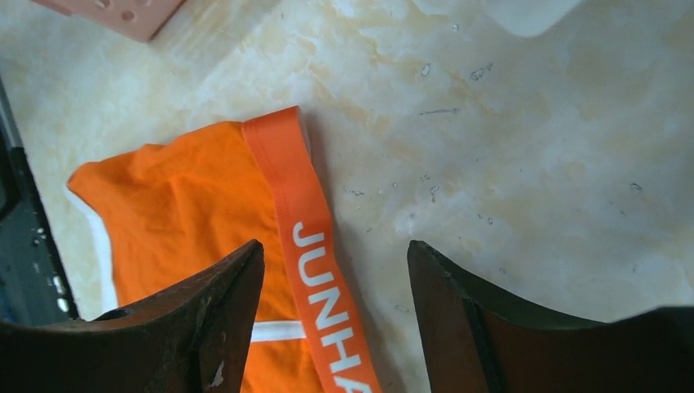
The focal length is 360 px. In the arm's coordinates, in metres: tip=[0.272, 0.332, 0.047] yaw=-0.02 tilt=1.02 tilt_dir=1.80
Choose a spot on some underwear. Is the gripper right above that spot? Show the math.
Underwear: pixel (189, 196)
Where the gripper would land: (362, 245)
Error right in the image ≈ -0.105 m
Error up in the image ≈ 0.027 m
Image right, in the arm's axes = (cos(yaw), sin(yaw)) = (cos(-0.02), sin(-0.02)) = (1.000, -0.020)
Image up, in the arm's axes = (-sin(yaw), cos(yaw)) = (0.020, 1.000)
Move = error right × image right + error up × image up = -0.105 × (1.000, -0.020) + 0.027 × (0.020, 1.000) = (-0.104, 0.029) m
Goal = tip + move = (0.272, 0.332) + (-0.104, 0.029) = (0.168, 0.361) m
Length of the move = √((-0.104)² + 0.029²) = 0.108 m
Lined up (within 0.02 m)? 0.108 ≥ 0.02, so no
